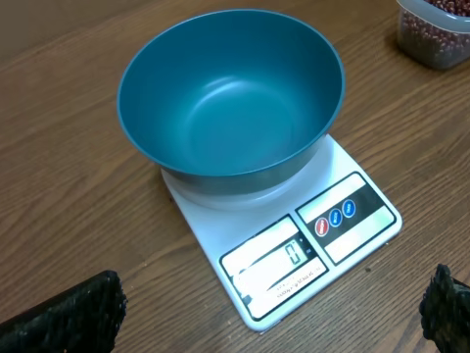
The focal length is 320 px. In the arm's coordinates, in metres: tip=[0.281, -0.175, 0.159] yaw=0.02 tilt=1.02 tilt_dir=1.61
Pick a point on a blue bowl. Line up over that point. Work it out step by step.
Blue bowl: pixel (232, 89)
Where the gripper would land: (287, 342)
Error right in the picture ≈ -0.051 m
Error up in the picture ≈ 0.216 m
Picture right, in the arm's axes = (cos(yaw), sin(yaw)) = (cos(0.02), sin(0.02)) = (1.000, 0.020)
Picture up, in the arm's axes = (-sin(yaw), cos(yaw)) = (-0.020, 1.000)
Move = error right × picture right + error up × picture up = -0.051 × (1.000, 0.020) + 0.216 × (-0.020, 1.000) = (-0.055, 0.215) m
New position = tip + move = (0.281, -0.175) + (-0.055, 0.215) = (0.226, 0.040) m
Distance to move = √((-0.055)² + 0.215²) = 0.222 m
Lined up before the move (within 0.02 m)? 0.222 ≥ 0.02, so no
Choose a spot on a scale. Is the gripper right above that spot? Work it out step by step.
Scale: pixel (284, 235)
Where the gripper would land: (287, 342)
Error right in the picture ≈ -0.001 m
Error up in the picture ≈ 0.075 m
Picture right, in the arm's axes = (cos(yaw), sin(yaw)) = (cos(0.02), sin(0.02)) = (1.000, 0.020)
Picture up, in the arm's axes = (-sin(yaw), cos(yaw)) = (-0.020, 1.000)
Move = error right × picture right + error up × picture up = -0.001 × (1.000, 0.020) + 0.075 × (-0.020, 1.000) = (-0.003, 0.075) m
New position = tip + move = (0.281, -0.175) + (-0.003, 0.075) = (0.278, -0.100) m
Distance to move = √((-0.003)² + 0.075²) = 0.075 m
Lined up (within 0.02 m)? 0.075 ≥ 0.02, so no
